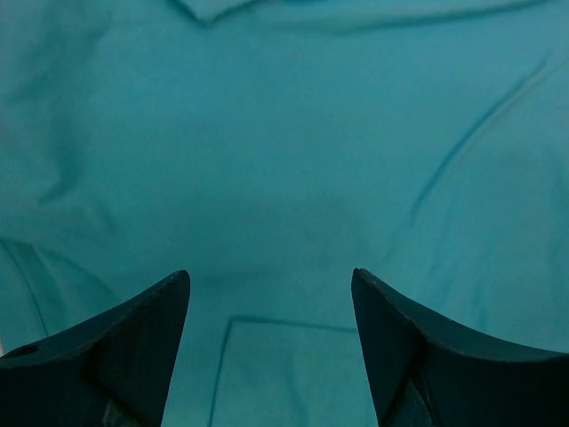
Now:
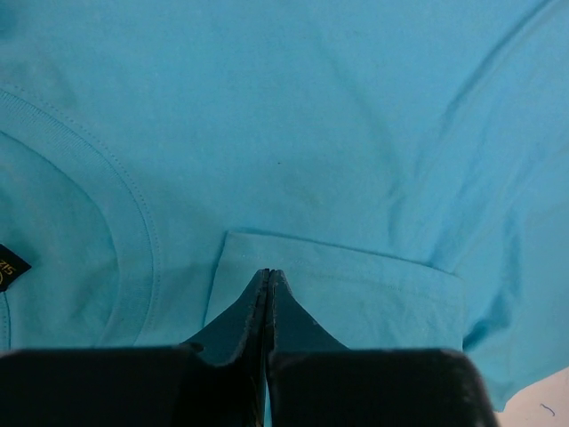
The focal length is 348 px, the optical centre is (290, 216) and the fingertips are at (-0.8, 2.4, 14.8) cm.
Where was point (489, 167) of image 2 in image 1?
[453, 251]
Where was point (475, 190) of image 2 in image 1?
[442, 271]
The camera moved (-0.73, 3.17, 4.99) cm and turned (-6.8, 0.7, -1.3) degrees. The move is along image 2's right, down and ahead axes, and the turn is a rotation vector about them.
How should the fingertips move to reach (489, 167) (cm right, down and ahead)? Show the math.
In image 1: (453, 251)
Lens distortion: small
Without the rotation = (453, 251) rotated by (6.8, -0.7, 1.3) degrees = (447, 213)
Disparity in y = 213 − 167 = 46 px
Pixels from centre = 213 − 216 = -3 px
Depth = (focal length × move down − pixels from centre × move ahead) ÷ disparity = (348 × 3.17 − (-3) × 4.99) ÷ 46 = (1103.16 − (-14.97)) ÷ 46 = 1118.13 ÷ 46 = 24.3 cm
Right of the camera ≈ 14.1 cm
Down from the camera ≈ -3.4 cm
From the fingertips = (right, down, depth) − fingertips = (14.1, -3.4, 24.3) − (-0.8, 2.4, 14.8) = (14.9, -5.8, 9.5) cm
If I closed now, would that point be between the fingertips? no
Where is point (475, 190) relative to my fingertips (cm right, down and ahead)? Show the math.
In image 1: (442, 271)
Lens distortion: small
Without the rotation = (442, 271) rotated by (6.8, -0.7, 1.3) degrees = (434, 232)
Disparity in y = 232 − 190 = 42 px
Pixels from centre = 232 − 216 = 16 px
Depth = (focal length × move down − pixels from centre × move ahead) ÷ disparity = (348 × 3.17 − 16 × 4.99) ÷ 42 = (1103.16 − 79.84) ÷ 42 = 1023.32 ÷ 42 = 24.4 cm
Right of the camera ≈ 13.2 cm
Down from the camera ≈ -1.8 cm
From the fingertips = (right, down, depth) − fingertips = (13.2, -1.8, 24.4) − (-0.8, 2.4, 14.8) = (14.0, -4.2, 9.6) cm
If I closed now, would that point be between the fingertips? no
